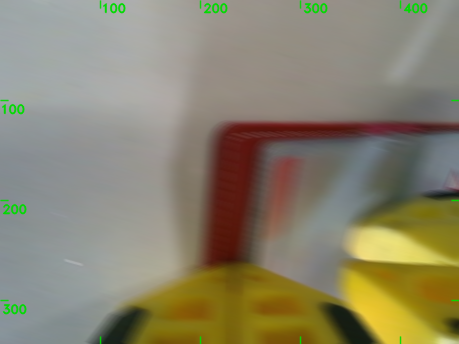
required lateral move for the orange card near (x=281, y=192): Right.
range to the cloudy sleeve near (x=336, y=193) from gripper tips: 4.7 cm.
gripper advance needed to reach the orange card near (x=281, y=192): 0.7 cm.
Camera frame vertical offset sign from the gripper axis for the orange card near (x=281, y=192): Up.
